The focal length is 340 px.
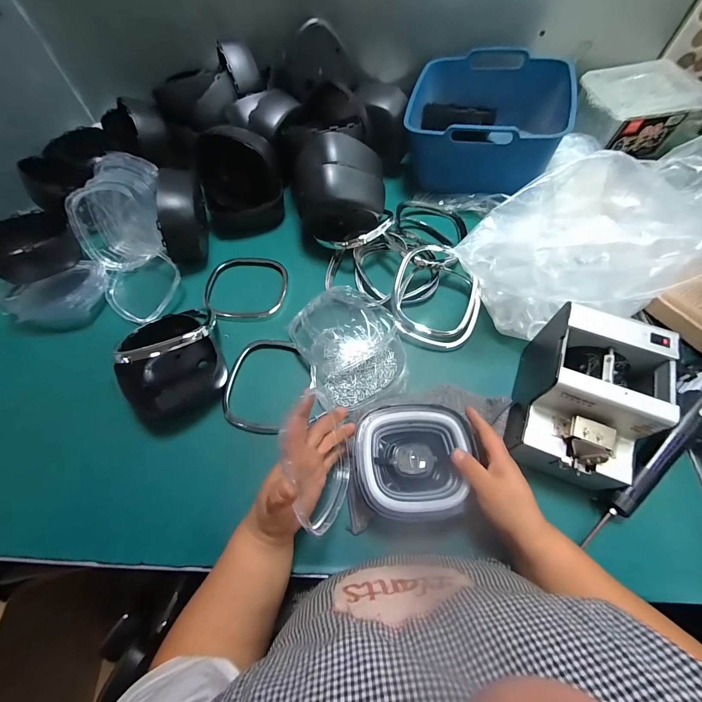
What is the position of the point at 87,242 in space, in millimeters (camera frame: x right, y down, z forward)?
(-505, -208, 643)

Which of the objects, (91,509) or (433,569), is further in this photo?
(91,509)

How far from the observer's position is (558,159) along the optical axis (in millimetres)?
699

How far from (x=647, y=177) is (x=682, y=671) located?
1.631 ft

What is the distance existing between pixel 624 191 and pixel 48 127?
1204 mm

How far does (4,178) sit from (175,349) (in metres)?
0.620

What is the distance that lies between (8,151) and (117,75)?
0.345m

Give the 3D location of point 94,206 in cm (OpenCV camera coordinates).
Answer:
(-48.9, -27.4, 63.9)

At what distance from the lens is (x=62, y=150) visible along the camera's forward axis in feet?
2.321

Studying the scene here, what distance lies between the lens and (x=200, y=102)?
27.30 inches

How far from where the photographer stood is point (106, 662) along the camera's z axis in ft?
3.024

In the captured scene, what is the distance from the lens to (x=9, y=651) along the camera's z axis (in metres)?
0.665

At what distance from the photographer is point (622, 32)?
101.2cm

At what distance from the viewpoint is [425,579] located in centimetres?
31.8

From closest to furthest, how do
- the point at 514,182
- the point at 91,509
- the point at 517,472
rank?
the point at 517,472 → the point at 514,182 → the point at 91,509

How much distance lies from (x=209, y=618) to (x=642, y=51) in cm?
168.3

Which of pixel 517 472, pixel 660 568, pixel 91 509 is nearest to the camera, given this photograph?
pixel 517 472

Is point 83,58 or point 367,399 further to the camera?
point 83,58

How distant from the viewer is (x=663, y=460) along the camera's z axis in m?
0.430

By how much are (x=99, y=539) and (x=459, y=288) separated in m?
1.039

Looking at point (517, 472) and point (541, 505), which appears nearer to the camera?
point (517, 472)

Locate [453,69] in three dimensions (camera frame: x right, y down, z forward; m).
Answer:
(0.227, -0.625, 0.746)

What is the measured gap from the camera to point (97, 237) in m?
0.657
